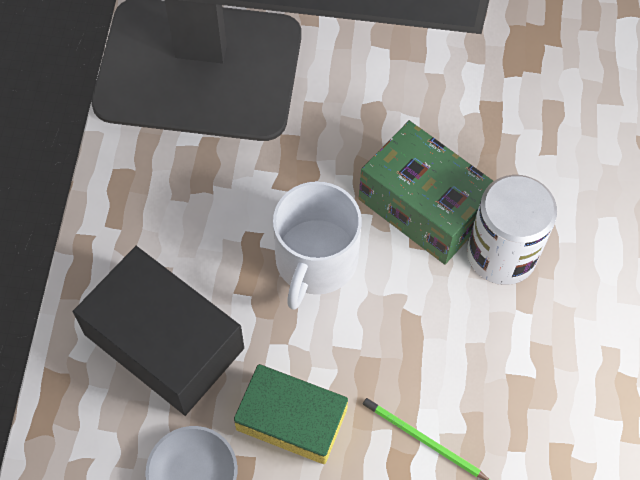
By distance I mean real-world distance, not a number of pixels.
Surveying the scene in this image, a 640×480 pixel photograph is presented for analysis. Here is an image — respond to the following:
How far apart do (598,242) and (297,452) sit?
0.39 metres

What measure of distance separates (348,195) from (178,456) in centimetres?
30.3

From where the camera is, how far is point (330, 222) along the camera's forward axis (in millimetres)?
1176

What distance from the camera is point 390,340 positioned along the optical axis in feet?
3.69

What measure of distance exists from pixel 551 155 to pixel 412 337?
26.8 centimetres

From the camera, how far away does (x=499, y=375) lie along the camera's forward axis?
1.11 meters

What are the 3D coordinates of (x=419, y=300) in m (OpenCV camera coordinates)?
(0.103, 0.062, 1.143)

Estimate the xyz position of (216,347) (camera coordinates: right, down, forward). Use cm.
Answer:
(-9.8, 10.2, 104.8)

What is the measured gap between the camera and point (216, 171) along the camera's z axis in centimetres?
120.7

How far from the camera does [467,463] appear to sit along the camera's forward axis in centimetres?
106.1

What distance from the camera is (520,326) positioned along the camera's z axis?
1131 millimetres

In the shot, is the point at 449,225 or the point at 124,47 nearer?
the point at 449,225

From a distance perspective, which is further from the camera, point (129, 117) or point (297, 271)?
point (129, 117)

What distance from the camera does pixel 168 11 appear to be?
1.18m

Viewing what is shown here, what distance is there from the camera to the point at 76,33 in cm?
206.1

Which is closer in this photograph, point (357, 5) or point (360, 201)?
point (357, 5)

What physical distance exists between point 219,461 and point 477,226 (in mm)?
340
